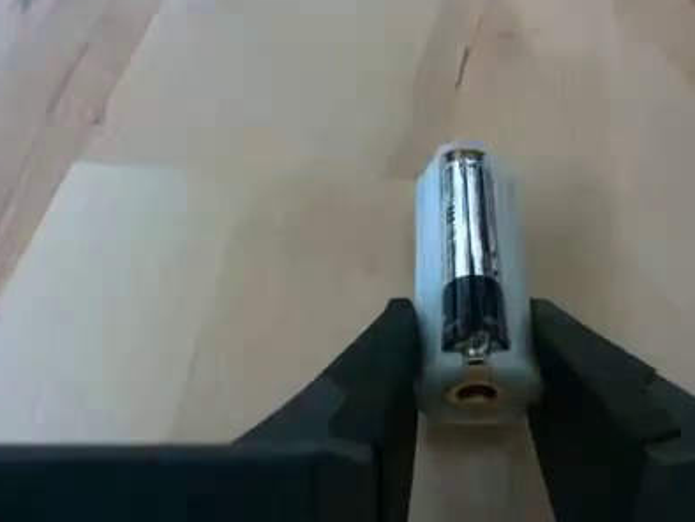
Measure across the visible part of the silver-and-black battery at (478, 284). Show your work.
Physical size ~ 1.9 cm
Endpoints: (414, 294), (524, 278)
Size in the image = sqrt((524 - 414)**2 + (294 - 278)**2) = 111 px
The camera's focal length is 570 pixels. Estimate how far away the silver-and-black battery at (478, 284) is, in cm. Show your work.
Depth = focal length * physical size / size in the image = 570 * 1.9 / 111 = 9.8 cm
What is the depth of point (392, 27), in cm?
16.7
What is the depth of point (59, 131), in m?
0.146
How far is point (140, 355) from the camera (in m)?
0.114
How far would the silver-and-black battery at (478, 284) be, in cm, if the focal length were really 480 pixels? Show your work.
Depth = focal length * physical size / size in the image = 480 * 1.9 / 111 = 8.2 cm
